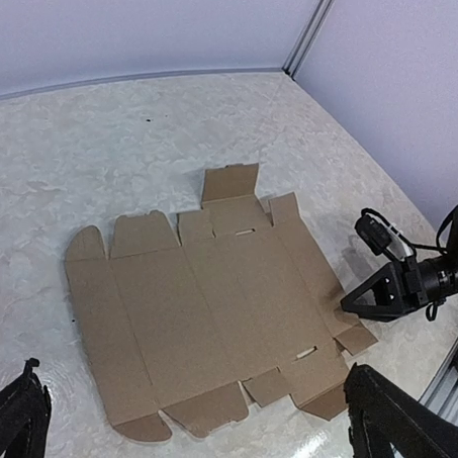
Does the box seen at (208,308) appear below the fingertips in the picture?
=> No.
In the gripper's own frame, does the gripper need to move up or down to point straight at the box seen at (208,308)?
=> Down.
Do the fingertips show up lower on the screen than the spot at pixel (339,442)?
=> No.
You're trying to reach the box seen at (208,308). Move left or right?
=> Right.
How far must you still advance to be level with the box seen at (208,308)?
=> 9.5 inches.
